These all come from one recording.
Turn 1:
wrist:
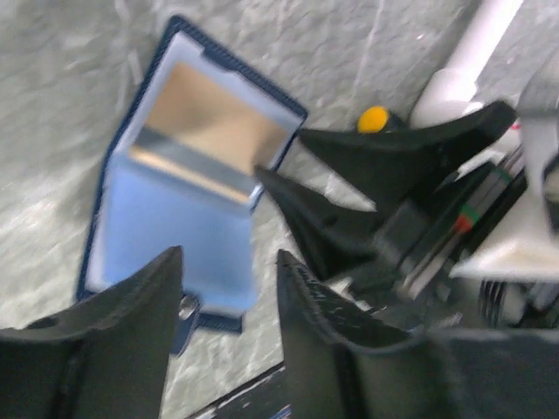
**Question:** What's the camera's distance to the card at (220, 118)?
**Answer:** 21.3 centimetres

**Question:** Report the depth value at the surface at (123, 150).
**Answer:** 18.5 centimetres

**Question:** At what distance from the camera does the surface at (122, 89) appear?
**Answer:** 18.1 centimetres

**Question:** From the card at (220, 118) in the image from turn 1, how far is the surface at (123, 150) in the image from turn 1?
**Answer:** 5.8 centimetres

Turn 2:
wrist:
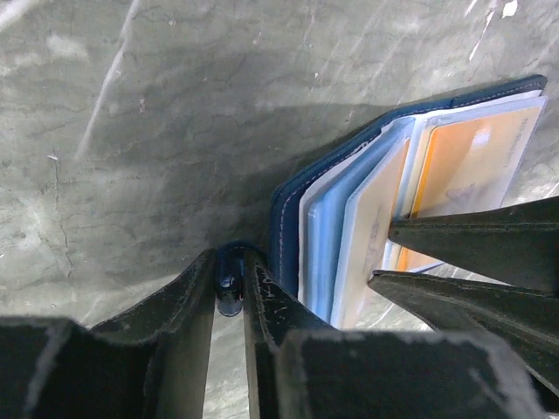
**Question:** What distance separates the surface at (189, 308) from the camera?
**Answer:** 9.2 centimetres

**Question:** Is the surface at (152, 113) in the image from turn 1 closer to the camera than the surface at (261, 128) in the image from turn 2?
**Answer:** No

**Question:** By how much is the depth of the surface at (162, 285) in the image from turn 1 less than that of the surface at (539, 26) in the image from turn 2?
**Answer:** 6.3 centimetres

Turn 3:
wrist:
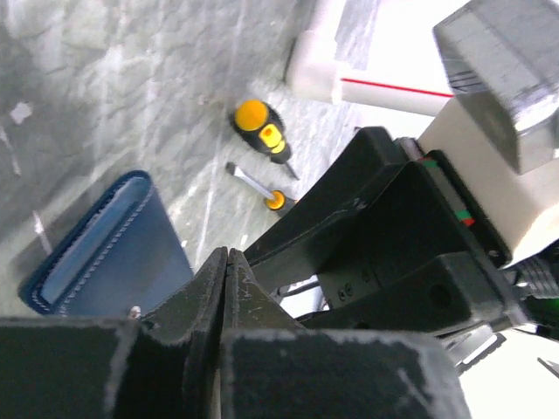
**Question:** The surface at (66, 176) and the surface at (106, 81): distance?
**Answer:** 4.3 centimetres

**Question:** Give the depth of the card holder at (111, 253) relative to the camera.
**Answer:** 16.2 centimetres

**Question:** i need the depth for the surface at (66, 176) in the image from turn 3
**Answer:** 14.4 centimetres

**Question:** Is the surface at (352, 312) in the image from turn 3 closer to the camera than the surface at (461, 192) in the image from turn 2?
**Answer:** Yes

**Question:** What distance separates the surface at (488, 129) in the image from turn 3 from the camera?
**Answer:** 12.7 centimetres

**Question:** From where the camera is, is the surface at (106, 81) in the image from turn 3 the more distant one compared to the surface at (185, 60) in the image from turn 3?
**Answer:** No

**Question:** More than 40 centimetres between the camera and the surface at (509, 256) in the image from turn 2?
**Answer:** No

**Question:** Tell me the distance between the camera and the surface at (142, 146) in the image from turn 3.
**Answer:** 18.2 centimetres

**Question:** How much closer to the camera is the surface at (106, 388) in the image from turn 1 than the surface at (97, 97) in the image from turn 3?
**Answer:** 8.9 centimetres

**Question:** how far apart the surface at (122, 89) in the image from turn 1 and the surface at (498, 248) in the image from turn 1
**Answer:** 17.5 centimetres

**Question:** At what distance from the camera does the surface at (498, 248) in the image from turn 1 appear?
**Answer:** 13.7 centimetres

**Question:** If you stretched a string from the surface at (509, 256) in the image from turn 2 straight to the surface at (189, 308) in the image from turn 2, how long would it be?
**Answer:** 13.5 centimetres

